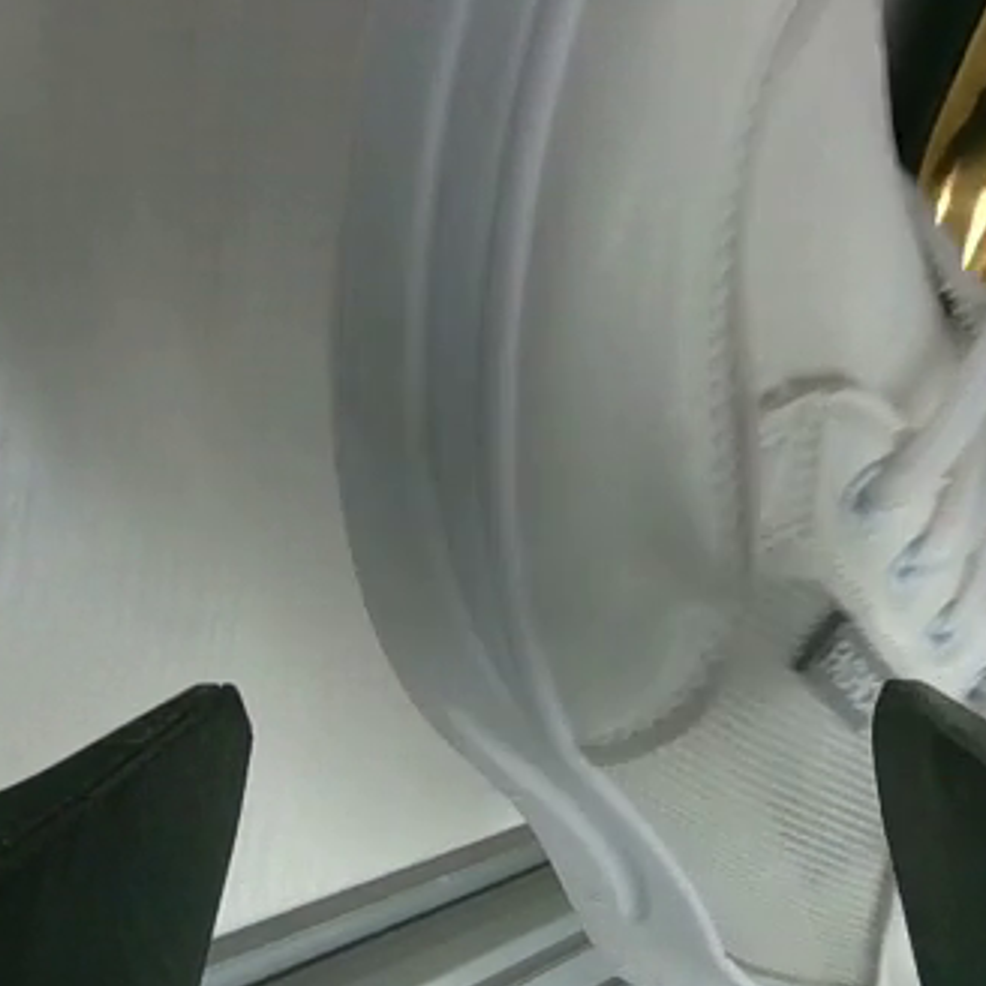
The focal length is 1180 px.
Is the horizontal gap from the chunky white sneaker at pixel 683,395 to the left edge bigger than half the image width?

Yes.

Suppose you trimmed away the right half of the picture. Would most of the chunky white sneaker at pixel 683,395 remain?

No.

